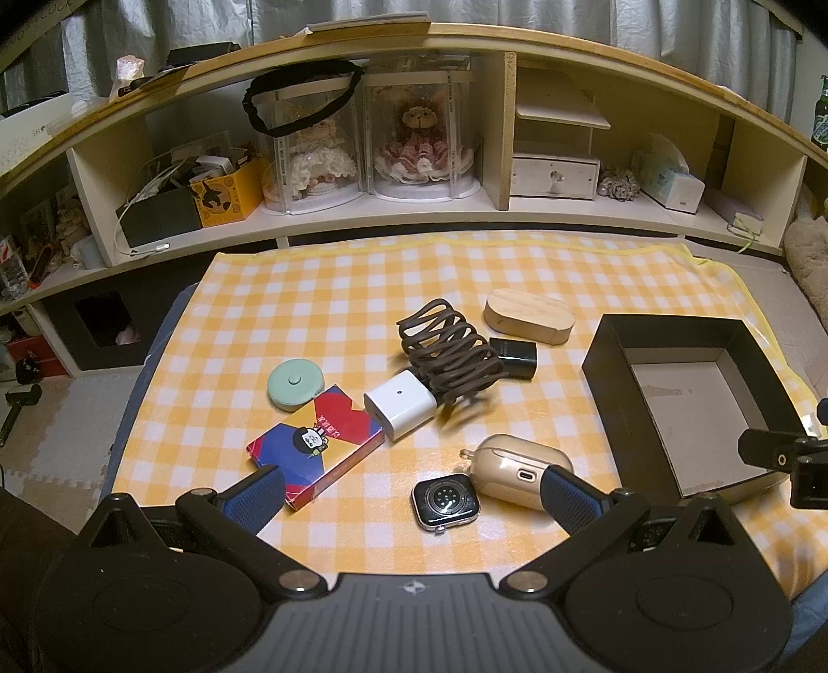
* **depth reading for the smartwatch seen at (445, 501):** 264 mm.
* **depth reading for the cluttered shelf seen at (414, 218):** 545 mm.
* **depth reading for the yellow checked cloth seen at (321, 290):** 416 mm.
